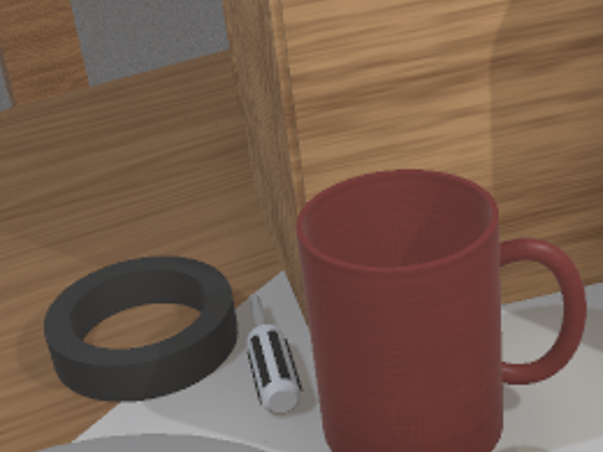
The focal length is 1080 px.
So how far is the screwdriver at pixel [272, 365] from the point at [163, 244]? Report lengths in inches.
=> 7.2 in.
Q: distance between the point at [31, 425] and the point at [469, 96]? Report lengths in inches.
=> 10.8 in.
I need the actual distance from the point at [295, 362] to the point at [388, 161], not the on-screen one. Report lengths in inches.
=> 4.7 in.
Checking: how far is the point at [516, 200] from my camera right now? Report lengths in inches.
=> 22.1 in.
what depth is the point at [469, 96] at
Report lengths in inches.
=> 20.7 in.
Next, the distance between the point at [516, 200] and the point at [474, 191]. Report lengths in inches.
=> 3.6 in.
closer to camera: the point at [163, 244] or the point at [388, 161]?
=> The point at [388, 161].
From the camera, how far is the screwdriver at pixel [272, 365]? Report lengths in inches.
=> 21.0 in.
